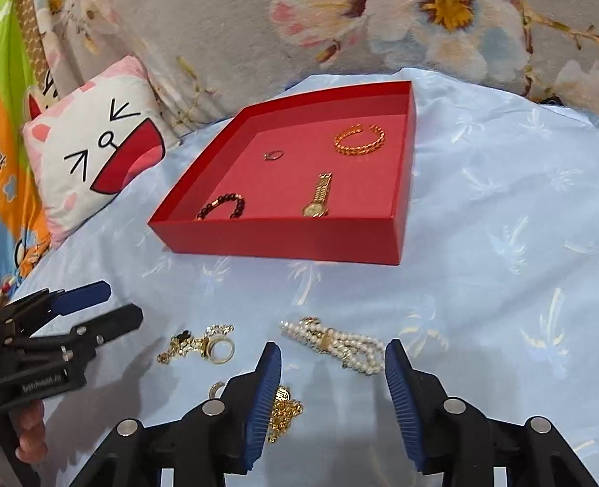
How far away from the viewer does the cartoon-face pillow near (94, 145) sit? 49.3 centimetres
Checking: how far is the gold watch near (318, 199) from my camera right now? 28.1 centimetres
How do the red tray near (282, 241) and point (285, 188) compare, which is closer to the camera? the red tray near (282, 241)
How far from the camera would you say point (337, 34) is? 36.3 centimetres
